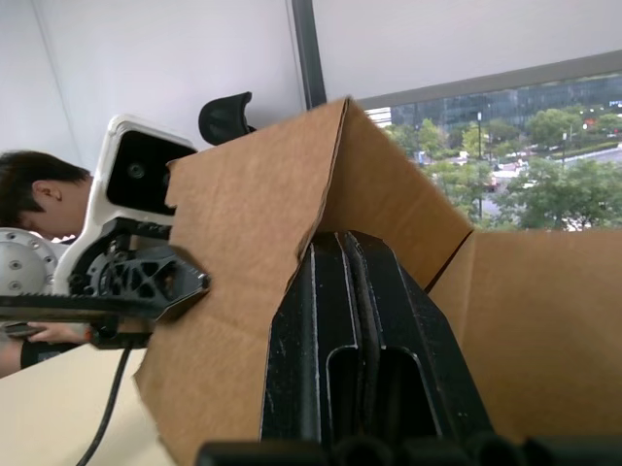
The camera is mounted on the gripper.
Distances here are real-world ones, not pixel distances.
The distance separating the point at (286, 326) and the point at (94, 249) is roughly 0.155 m.
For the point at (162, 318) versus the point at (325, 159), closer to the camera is the point at (325, 159).
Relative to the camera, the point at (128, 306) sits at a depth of 0.145 m.
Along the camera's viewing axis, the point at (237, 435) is 0.092 m out.
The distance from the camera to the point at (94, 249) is 0.182 m.
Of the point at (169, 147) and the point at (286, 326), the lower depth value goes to the point at (286, 326).
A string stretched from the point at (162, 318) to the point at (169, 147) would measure 0.099 m.
